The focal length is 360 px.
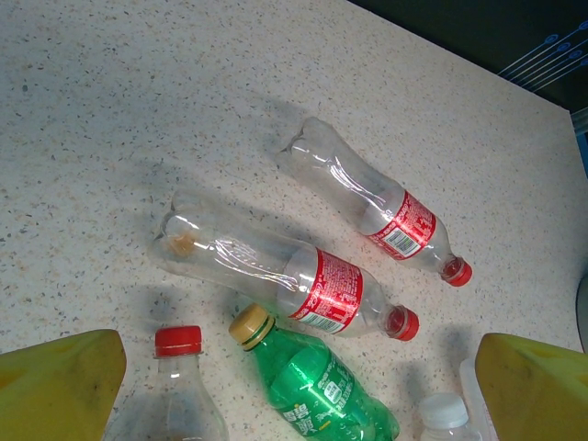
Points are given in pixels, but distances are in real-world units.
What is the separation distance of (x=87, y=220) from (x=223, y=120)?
14.8cm

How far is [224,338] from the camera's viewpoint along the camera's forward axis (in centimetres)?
28.6

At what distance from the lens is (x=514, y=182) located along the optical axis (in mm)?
557

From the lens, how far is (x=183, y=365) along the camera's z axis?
0.849ft

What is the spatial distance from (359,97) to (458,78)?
22.9cm

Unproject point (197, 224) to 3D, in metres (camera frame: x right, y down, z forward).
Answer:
(-0.067, 0.003, 0.251)

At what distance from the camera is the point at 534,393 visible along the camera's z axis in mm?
72

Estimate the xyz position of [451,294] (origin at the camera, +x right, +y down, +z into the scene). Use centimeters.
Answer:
(18.8, 8.9, 42.4)

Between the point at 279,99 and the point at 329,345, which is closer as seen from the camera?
the point at 329,345

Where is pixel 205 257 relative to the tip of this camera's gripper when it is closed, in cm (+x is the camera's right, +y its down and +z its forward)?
(-6.5, -0.7, 16.4)

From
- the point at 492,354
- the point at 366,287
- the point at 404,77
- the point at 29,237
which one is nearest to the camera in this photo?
the point at 492,354

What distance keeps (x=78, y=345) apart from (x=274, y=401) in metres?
0.20

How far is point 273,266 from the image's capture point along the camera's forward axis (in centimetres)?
27.2

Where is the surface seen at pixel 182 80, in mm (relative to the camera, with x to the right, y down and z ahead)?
(-103, -129, 329)

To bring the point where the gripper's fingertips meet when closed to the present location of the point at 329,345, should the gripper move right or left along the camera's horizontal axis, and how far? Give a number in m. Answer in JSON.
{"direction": "right", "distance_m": 0.031}

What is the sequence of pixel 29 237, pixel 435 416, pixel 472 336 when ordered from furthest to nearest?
pixel 472 336 → pixel 435 416 → pixel 29 237

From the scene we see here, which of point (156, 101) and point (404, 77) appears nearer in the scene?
point (156, 101)

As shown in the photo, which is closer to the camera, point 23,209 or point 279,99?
point 23,209

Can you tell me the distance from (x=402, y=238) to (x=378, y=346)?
11.1cm

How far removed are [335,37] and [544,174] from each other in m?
0.44

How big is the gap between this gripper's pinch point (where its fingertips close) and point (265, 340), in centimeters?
17.9

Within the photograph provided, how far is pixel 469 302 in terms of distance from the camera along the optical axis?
1.429 ft

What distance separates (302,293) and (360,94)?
11.10 inches

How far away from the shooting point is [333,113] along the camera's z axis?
409 mm

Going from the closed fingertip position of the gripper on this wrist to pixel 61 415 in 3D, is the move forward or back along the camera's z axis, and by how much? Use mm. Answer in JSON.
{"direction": "back", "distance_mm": 23}

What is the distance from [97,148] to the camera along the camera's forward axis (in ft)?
0.91

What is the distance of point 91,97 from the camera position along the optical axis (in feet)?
0.94
